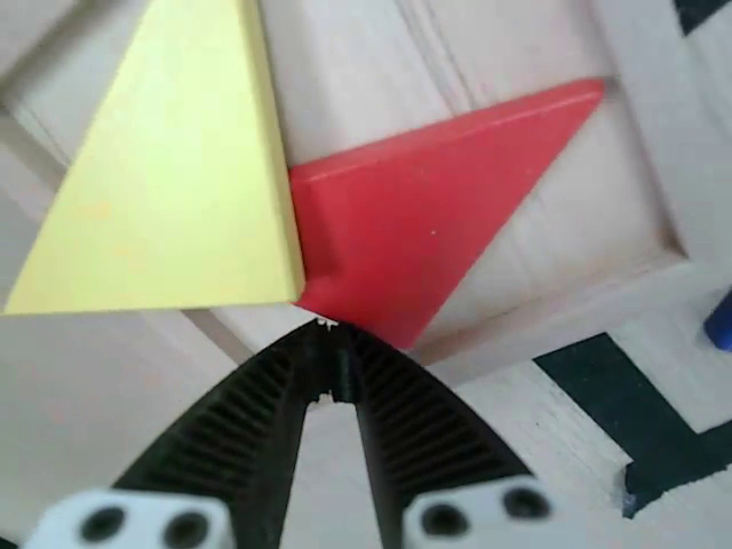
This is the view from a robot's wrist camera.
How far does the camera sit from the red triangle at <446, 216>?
0.106 m
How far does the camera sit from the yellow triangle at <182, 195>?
0.102 m
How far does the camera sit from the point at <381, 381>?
0.104 m
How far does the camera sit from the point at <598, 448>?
0.151 m
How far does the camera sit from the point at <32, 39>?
0.095 m
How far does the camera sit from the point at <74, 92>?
0.101 m
